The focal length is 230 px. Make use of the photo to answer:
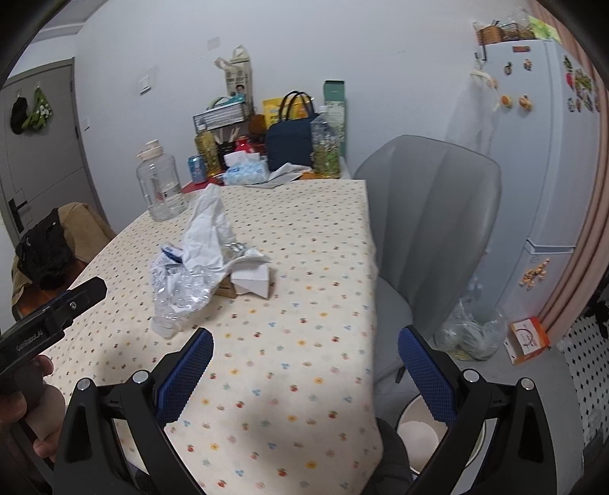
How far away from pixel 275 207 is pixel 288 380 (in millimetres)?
409

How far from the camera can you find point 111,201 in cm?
132.1

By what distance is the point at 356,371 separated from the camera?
0.214 m

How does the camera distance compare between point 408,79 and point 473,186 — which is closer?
point 473,186

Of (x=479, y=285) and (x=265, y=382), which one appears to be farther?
(x=479, y=285)

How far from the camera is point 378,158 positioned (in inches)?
25.31

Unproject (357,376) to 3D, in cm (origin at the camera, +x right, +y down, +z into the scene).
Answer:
(5.3, 11.5, 21.0)

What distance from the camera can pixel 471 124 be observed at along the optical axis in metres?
0.769

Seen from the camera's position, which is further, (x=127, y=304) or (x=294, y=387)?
(x=127, y=304)

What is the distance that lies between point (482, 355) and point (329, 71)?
1.433 meters

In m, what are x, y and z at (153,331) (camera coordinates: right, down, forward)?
(-0.207, 0.097, 0.263)

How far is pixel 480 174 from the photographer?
0.382 meters

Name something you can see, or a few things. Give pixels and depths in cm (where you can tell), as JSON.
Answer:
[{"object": "grey padded chair", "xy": [430, 229], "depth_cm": 54.2}, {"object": "white fridge", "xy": [548, 164]}, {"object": "round white bin", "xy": [423, 438], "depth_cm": 49.3}, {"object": "white carton", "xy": [253, 282], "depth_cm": 28.6}]

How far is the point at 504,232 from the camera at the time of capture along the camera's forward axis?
0.758 metres

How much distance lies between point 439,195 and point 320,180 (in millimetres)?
330

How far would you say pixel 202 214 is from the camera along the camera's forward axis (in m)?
0.297

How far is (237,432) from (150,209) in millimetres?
611

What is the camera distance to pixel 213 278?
273 mm
